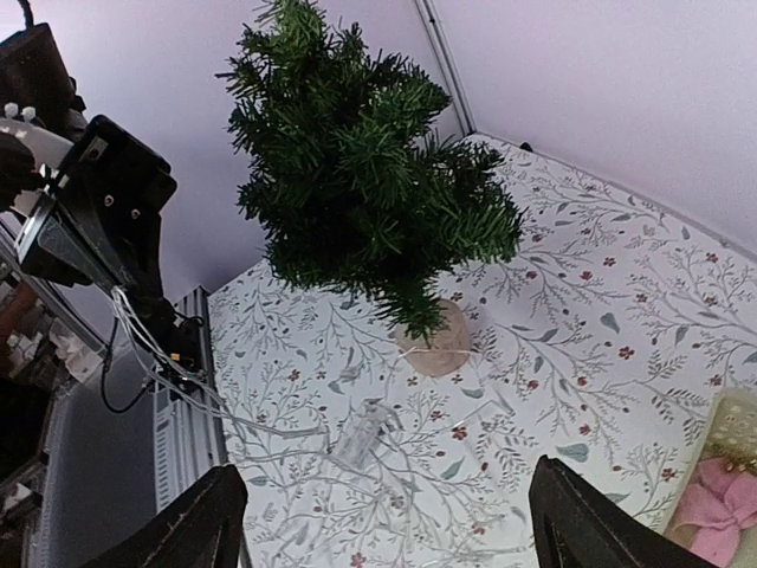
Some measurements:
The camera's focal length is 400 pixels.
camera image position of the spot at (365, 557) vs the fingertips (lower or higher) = lower
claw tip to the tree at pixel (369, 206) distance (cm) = 20
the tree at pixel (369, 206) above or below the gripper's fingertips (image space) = above
